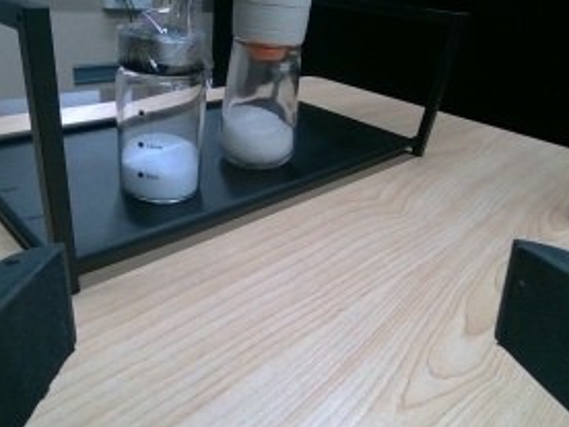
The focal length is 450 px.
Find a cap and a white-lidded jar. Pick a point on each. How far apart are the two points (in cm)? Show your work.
Cap: at (269, 11), depth ~ 37.0 cm
White-lidded jar: at (242, 139), depth ~ 42.8 cm
Difference in the image plane ~ 9.7 cm
Depth difference = 42.8 - 37.0 = 5.8 cm
Distance = sqrt(difference in the image plane**2 + depth difference**2) = sqrt(9.7**2 + 5.8**2) = 11.3 cm
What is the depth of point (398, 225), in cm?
39.2
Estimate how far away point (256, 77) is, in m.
0.403
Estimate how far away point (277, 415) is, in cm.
21.9
